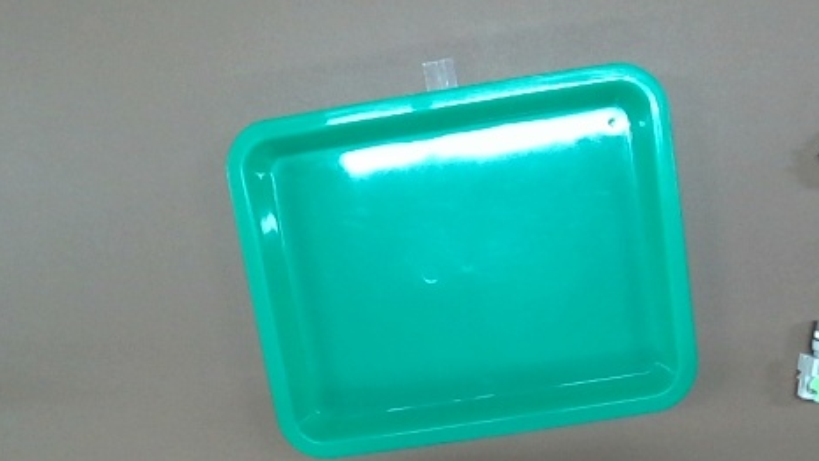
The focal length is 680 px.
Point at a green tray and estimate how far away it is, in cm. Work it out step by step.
Location: (466, 270)
Edges: (254, 295), (681, 230)
Span in pixels = sqrt((681 - 254)^2 + (295 - 230)^2) = 432 px
Real span ≈ 32.9 cm
Distance from the camera = focal length * real span / span in pixels = 680 * 32.9 / 432 = 51.8 cm
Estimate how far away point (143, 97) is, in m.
0.533
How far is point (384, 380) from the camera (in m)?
0.569
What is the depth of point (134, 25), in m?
0.523
